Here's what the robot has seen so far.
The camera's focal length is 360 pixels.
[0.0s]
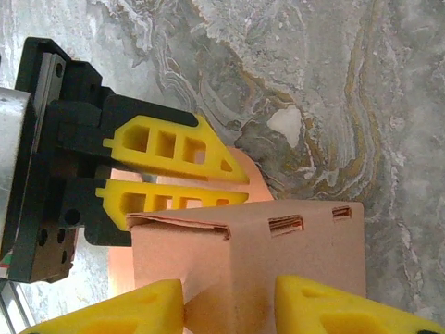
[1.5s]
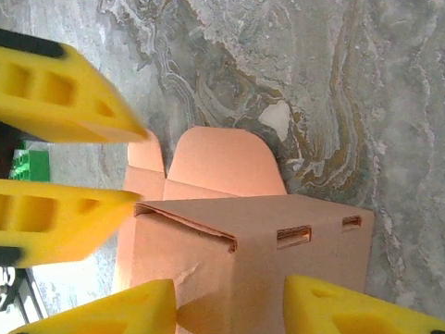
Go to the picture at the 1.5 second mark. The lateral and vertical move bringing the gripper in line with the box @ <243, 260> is 0.003 meters to the right and 0.010 meters up.
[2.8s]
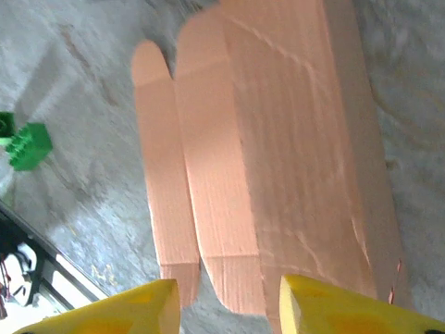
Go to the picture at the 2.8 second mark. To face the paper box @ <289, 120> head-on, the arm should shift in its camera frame up.
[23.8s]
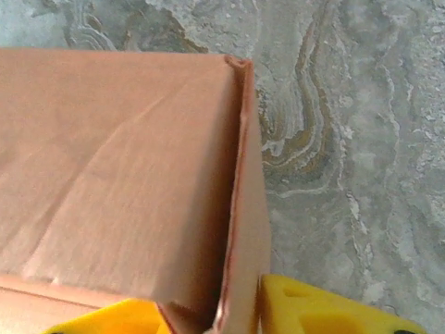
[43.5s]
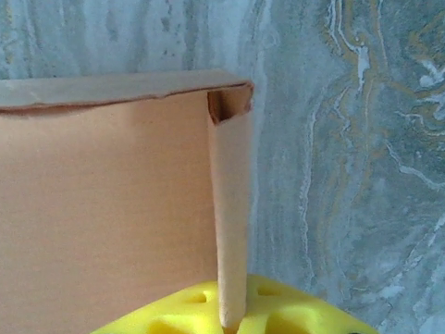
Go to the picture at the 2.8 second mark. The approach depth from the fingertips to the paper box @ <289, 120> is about 0.048 meters.
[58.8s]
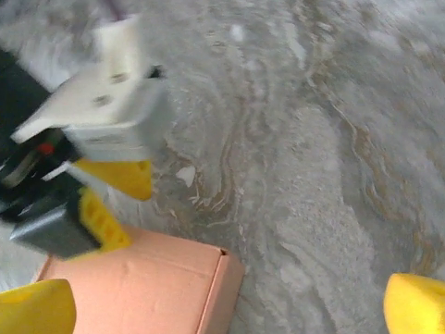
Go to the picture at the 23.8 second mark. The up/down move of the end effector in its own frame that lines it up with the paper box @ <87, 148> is 0.050 meters up.
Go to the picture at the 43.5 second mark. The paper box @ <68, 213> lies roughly 0.047 meters from the fingertips.
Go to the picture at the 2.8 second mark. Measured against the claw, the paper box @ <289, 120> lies right.
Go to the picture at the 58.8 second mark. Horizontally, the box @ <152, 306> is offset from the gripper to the left.
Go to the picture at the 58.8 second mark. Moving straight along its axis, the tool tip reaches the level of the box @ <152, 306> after 0.103 meters.
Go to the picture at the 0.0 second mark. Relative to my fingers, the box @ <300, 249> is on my right.
